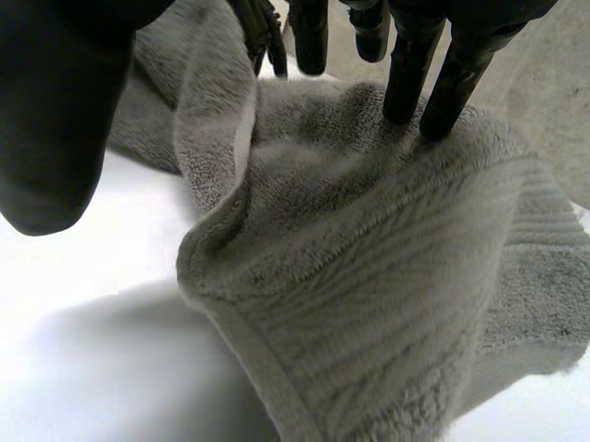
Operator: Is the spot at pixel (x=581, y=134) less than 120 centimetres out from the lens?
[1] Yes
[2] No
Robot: 1
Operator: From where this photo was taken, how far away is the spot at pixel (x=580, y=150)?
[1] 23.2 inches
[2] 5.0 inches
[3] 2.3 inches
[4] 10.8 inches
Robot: 1
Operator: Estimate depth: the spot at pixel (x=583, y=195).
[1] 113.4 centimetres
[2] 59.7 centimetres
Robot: 2
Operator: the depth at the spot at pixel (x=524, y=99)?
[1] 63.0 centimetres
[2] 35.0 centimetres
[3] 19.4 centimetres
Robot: 1
